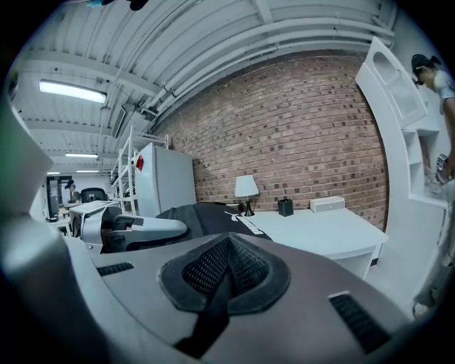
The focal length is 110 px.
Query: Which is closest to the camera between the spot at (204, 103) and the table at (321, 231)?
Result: In the comparison between the spot at (204, 103) and the table at (321, 231), the closer to the camera is the table at (321, 231).
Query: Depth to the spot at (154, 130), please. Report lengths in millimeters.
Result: The distance from the camera to the spot at (154, 130) is 2064 mm.
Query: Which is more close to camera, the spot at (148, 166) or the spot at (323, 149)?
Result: Depth-wise, of the spot at (148, 166) and the spot at (323, 149), the nearer is the spot at (323, 149).
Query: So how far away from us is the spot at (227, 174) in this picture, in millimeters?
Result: Measured from the camera, the spot at (227, 174) is 1199 mm away.
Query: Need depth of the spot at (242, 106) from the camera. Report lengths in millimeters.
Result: Looking through the camera, the spot at (242, 106) is about 1085 mm away.
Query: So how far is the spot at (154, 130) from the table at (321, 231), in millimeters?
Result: The distance separating the spot at (154, 130) and the table at (321, 231) is roughly 3090 mm.
